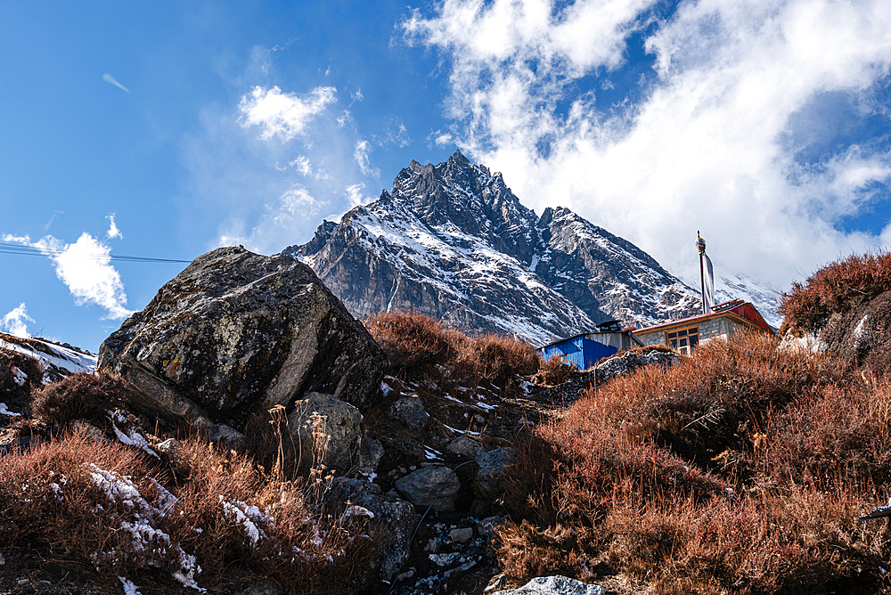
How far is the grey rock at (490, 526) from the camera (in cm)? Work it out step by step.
Edges: (479, 533), (506, 516)
Real size: about 37.1 cm
Apparent size = sqrt((506 - 479)^2 + (533 - 516)^2) = 32 px
Focal length: about 430 px
Depth = focal length * real size / apparent size = 430 * 37.1 / 32 = 498.5 cm
